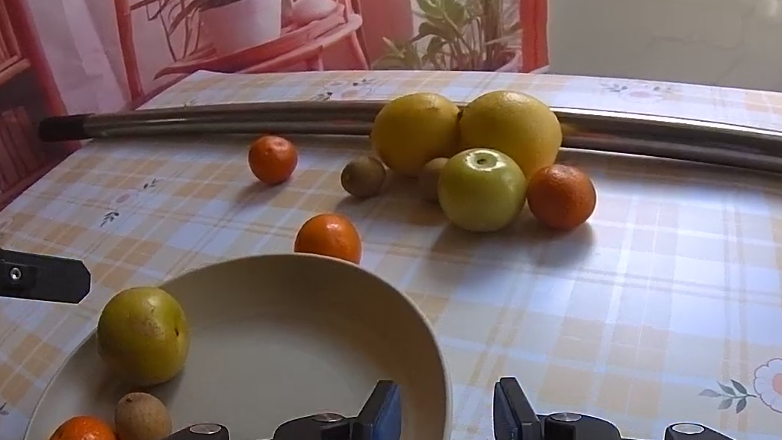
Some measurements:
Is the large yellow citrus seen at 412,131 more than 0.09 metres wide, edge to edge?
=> no
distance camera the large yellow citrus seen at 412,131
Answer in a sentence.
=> From the viewpoint of this photo, the large yellow citrus seen at 412,131 is 34.0 centimetres away.
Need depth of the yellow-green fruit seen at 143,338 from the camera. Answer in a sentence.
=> The depth of the yellow-green fruit seen at 143,338 is 22.2 centimetres.
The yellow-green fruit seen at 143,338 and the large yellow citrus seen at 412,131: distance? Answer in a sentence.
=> The direct distance between the yellow-green fruit seen at 143,338 and the large yellow citrus seen at 412,131 works out to 20.0 centimetres.
